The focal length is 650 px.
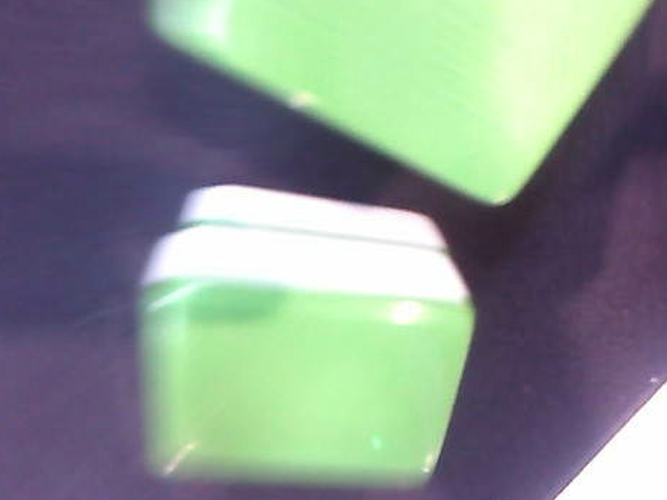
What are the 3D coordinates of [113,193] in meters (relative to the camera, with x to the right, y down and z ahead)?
(-0.042, -0.011, 0.127)

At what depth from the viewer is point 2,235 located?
0.427 feet

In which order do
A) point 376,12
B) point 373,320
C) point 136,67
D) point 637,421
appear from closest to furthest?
point 376,12 < point 373,320 < point 136,67 < point 637,421

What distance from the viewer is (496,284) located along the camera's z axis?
0.142 meters

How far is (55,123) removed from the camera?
12.0cm

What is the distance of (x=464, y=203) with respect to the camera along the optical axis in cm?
13.3

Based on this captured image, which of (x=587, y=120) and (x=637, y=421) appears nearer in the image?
(x=587, y=120)

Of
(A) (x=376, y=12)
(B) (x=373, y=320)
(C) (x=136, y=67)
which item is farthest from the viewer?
(C) (x=136, y=67)

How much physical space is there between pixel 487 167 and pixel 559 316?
0.076 m

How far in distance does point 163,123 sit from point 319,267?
1.79 inches

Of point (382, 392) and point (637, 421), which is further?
point (637, 421)

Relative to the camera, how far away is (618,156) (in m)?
0.131

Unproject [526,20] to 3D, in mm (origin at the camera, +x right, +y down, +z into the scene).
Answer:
(22, -26, 74)

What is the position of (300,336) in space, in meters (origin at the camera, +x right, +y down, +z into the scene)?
(-0.005, 0.013, 0.095)

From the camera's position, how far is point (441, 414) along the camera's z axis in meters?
0.103

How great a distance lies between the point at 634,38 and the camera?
12.0 centimetres

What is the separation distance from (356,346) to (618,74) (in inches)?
2.91

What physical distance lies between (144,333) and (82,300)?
0.047 feet

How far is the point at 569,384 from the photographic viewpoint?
0.157m

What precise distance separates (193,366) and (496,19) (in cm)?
6.3

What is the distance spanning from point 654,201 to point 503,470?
79 mm

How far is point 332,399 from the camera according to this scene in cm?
10.0
